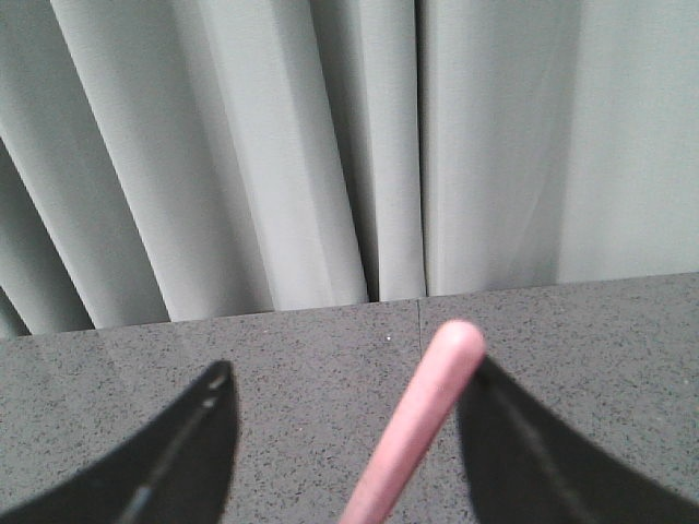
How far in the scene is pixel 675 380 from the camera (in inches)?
13.57

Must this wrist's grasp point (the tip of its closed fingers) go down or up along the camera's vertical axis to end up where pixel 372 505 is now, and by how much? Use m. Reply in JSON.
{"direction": "down", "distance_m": 0.020}

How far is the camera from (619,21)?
1.247 ft

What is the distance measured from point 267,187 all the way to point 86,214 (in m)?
0.169

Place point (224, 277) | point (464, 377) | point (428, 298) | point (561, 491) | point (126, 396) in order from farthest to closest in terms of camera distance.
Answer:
point (224, 277) → point (428, 298) → point (126, 396) → point (464, 377) → point (561, 491)

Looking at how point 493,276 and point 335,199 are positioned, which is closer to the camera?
point 335,199

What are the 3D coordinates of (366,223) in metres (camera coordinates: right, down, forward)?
(0.018, -0.023, 0.465)

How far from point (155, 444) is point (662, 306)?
42.3cm

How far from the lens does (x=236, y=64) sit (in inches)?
15.55

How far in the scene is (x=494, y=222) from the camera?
44.6cm

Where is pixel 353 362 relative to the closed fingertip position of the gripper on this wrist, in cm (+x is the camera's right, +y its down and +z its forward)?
(0.3, 5.5, 29.5)

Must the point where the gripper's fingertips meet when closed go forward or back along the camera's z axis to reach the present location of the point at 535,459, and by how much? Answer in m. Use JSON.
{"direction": "back", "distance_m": 0.042}

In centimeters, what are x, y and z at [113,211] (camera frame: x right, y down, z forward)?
(-21.1, -3.5, 49.0)

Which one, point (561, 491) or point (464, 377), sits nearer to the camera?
point (561, 491)

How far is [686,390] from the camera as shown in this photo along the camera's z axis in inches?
13.24

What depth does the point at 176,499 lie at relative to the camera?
7.5 centimetres

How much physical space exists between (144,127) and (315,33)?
0.152 meters

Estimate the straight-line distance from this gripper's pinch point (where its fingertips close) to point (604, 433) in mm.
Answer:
264

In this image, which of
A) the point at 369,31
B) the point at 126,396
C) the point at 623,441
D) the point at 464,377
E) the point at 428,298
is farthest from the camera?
the point at 428,298

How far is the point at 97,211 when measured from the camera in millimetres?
484

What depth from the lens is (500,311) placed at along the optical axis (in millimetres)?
436

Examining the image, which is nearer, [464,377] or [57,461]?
[464,377]

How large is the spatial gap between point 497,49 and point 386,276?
7.87 inches

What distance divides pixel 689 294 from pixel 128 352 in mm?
462

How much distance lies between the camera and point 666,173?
416 mm

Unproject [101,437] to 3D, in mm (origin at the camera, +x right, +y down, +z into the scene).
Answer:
(-176, 135, 390)

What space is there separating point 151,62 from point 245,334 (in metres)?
0.231
